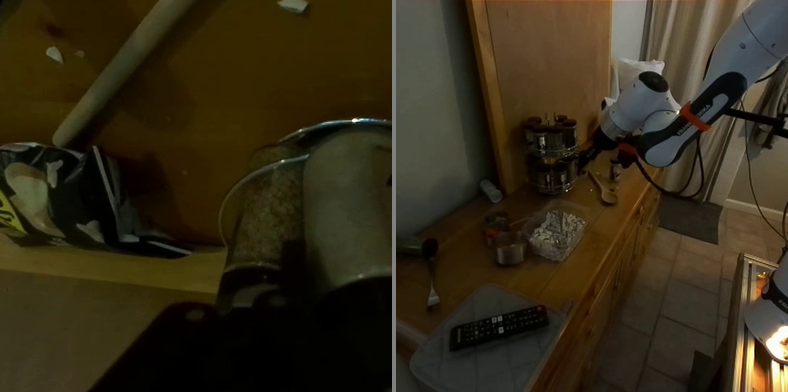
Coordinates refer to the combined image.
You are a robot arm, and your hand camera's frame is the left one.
* **straight-line distance point (345, 20) to the pale jar at (362, 208):** 11.2 centimetres
* **straight-line distance the tan-filled jar at (271, 219) to point (9, 214):** 21.3 centimetres
* **straight-line distance point (219, 271) to point (150, 176):** 9.9 centimetres
